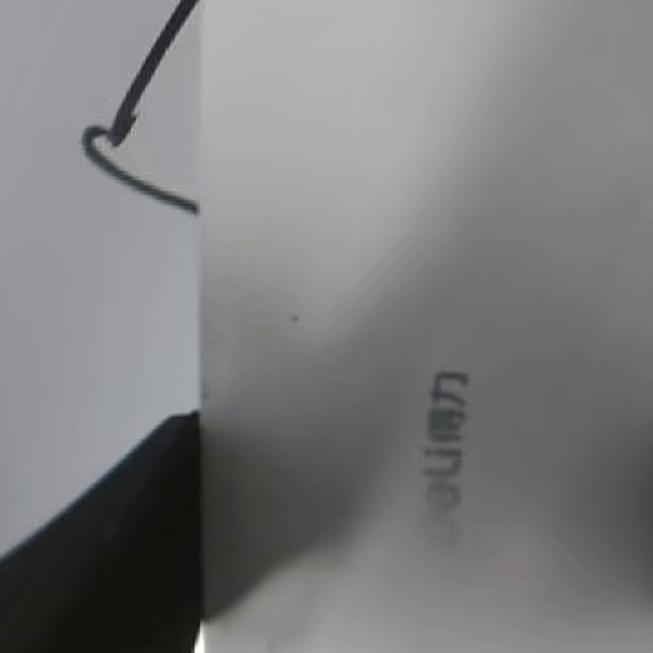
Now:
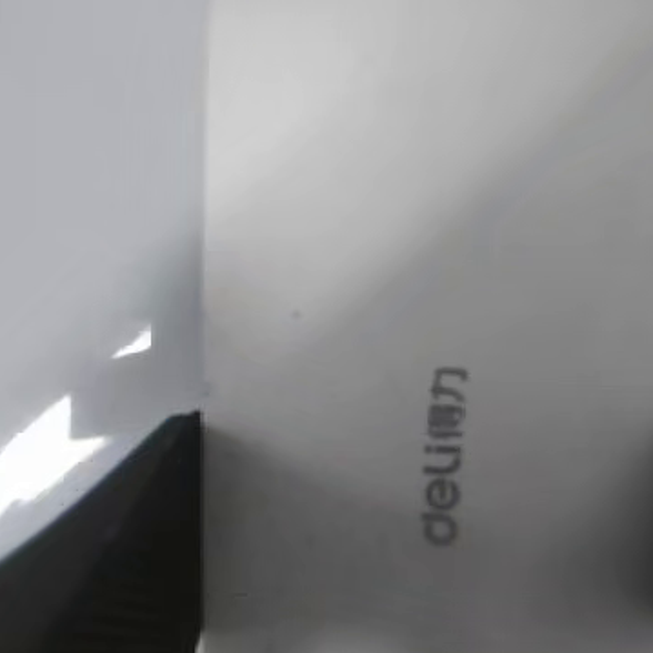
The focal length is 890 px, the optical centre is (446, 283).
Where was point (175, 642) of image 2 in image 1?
on the gripper
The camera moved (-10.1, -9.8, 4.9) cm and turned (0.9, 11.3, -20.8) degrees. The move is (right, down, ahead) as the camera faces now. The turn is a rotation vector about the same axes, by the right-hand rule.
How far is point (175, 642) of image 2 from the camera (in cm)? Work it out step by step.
In image 1: it moves with the camera, so can't triangulate
Depth: about 9.9 cm
